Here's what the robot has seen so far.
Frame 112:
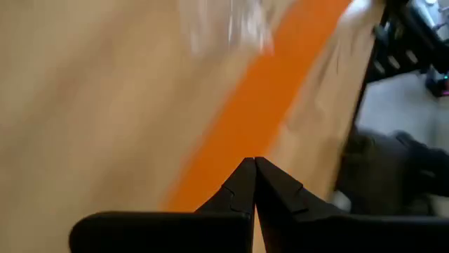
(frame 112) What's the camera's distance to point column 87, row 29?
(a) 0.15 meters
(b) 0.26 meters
(b)
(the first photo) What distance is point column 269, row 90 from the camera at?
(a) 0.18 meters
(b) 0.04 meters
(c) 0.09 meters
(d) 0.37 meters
(d)
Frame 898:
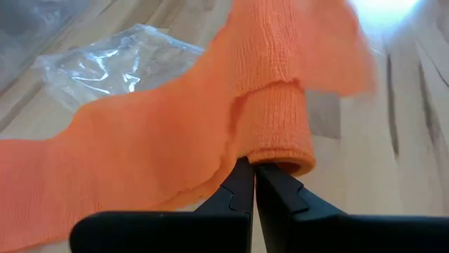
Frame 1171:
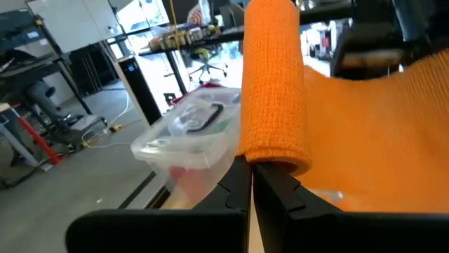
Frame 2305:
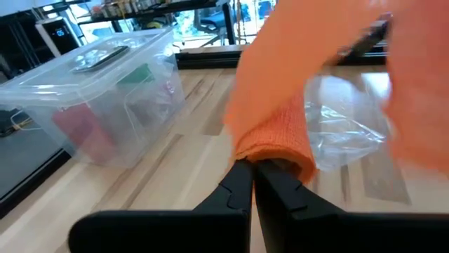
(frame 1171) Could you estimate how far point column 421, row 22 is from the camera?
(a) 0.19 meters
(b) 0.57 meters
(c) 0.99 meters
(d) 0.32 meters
(a)
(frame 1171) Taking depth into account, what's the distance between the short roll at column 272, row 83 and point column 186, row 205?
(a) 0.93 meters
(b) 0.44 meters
(b)
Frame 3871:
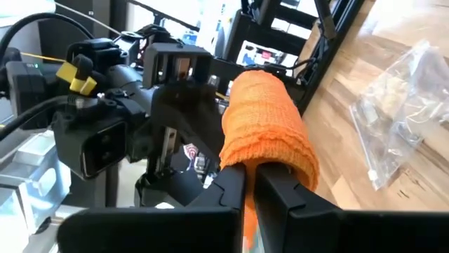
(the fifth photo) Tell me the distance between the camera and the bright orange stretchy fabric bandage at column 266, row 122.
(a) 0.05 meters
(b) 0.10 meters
(b)
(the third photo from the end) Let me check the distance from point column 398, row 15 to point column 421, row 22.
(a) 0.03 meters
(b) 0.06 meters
(a)
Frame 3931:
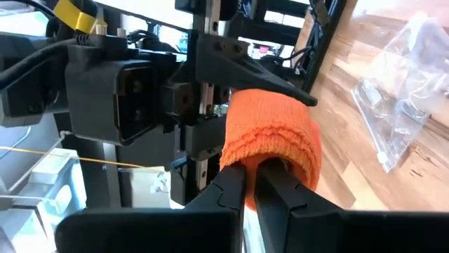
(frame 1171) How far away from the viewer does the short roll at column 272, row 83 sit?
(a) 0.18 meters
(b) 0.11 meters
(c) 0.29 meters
(b)
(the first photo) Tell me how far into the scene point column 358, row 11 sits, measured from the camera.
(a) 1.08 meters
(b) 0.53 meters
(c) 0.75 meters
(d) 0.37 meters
(b)
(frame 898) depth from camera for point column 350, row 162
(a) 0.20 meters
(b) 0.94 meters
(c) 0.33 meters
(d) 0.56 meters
(a)
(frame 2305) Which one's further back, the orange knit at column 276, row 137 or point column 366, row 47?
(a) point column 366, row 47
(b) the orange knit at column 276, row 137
(a)
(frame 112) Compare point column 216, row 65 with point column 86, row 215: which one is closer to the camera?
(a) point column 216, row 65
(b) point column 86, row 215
(b)
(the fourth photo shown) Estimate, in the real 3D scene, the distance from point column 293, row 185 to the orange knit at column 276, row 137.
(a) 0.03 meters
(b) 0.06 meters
(a)
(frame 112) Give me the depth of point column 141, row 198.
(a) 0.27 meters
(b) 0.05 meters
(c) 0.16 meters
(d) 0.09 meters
(a)
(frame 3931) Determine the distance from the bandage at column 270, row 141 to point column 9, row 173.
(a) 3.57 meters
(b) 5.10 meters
(a)
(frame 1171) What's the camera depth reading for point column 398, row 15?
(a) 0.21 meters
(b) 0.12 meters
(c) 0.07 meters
(a)
